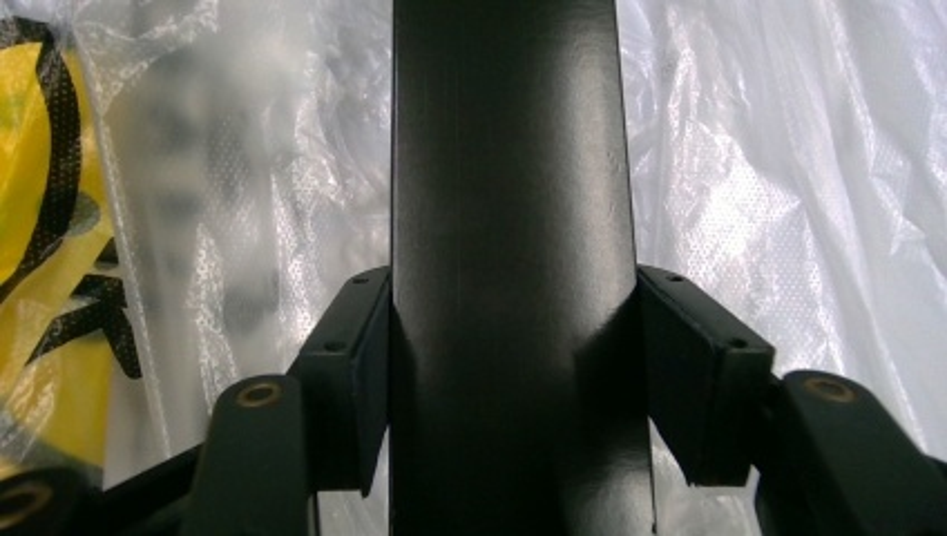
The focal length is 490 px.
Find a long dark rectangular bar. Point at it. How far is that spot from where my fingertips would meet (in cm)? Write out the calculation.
Where the fingertips would meet: at (510, 305), depth ≈ 11.2 cm
Long dark rectangular bar: at (521, 452), depth ≈ 7.9 cm
Ahead = object depth - fingertip depth = 7.9 - 11.2 = -3.3 cm
Right of the fingertips ≈ -0.1 cm
Down from the fingertips ≈ 2.2 cm
Total distance = √(ahead² + right² + down²) = √((-3.3)² + (-0.1)² + 2.2²) = 4.0 cm
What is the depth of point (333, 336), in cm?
7.0
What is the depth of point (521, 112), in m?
0.091
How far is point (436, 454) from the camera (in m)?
0.080
